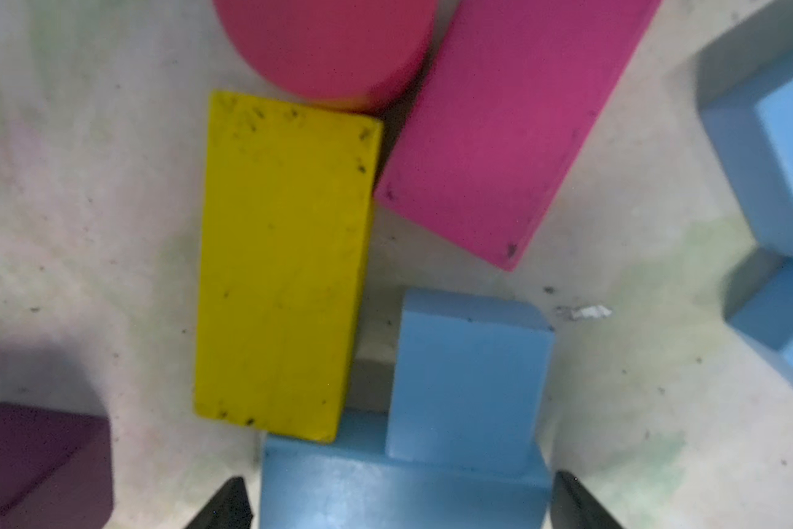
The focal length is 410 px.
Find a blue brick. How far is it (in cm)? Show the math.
Location: (362, 510)
Edge pixels: (262, 476), (542, 520)
Size in the image = √((542 − 262)² + (520 − 476)²) = 283 px
Actual size ≈ 5.8 cm
Distance = focal length × actual size ÷ size in the image = 410 × 5.8 ÷ 283 = 8.4 cm
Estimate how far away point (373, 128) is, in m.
0.070
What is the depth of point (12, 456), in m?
0.088
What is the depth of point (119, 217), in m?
0.092
